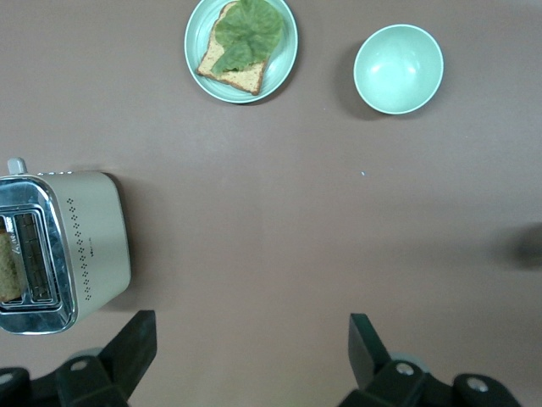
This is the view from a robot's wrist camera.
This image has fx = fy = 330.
(1) Is the plate seen at 280,73 nearer than 100 centimetres to the camera or not?
Solution: yes
(2) Which has the larger distance to the camera, point 63,355 or point 200,142?
Solution: point 63,355
(3) Is the camera more than 30 centimetres away from point 263,171?
Solution: yes
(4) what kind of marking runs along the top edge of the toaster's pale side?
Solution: a pattern of small dark marks
(5) Distance of the pale green bowl seen at 397,69 from the lens? No need to be exact. Don't use digits.
Solution: fifty-four centimetres
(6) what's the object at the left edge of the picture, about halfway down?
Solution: it's a toaster with a slice of bread in one slot.
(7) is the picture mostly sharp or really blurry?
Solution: mostly sharp
